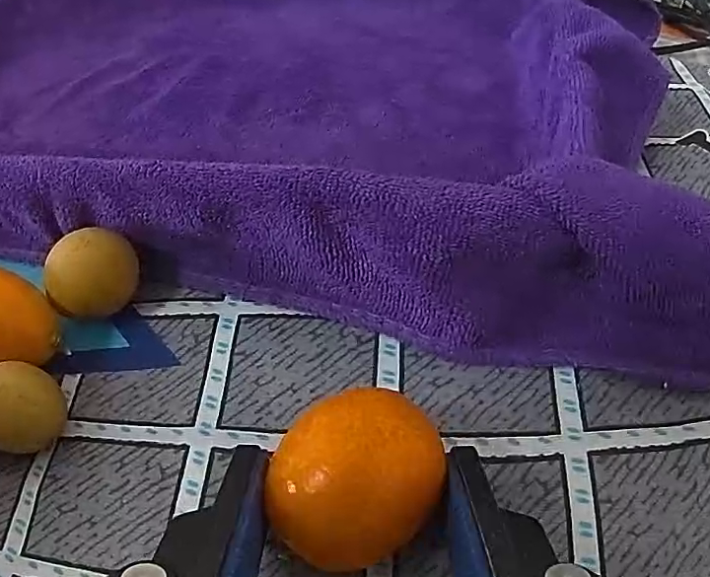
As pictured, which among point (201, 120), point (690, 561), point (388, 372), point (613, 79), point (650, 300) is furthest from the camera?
point (201, 120)

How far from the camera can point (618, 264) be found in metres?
0.122

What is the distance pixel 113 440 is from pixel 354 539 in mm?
70

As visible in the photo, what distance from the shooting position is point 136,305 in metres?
0.166

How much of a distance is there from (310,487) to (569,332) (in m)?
0.072

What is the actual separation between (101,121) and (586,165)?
19.2 cm

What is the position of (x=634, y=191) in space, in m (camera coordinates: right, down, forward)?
(0.061, -0.022, 0.123)

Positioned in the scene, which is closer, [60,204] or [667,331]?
[667,331]

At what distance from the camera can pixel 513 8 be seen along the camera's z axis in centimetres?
25.7

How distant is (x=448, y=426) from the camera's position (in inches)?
5.24

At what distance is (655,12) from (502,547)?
27.0cm

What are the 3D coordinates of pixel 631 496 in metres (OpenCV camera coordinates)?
(0.059, 0.044, 0.115)

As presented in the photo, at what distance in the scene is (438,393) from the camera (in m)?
0.139

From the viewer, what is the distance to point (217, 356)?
15.2cm

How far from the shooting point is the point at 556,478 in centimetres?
12.1

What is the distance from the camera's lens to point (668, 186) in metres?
0.124

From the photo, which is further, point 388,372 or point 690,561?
point 388,372

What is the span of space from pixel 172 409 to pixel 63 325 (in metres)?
0.049

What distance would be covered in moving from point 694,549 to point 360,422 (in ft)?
0.251

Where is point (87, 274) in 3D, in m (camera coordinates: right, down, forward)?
(-0.071, -0.004, 0.150)

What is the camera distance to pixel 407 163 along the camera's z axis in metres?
0.192

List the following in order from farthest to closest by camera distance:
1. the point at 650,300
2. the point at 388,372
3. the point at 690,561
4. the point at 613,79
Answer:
the point at 613,79
the point at 388,372
the point at 650,300
the point at 690,561
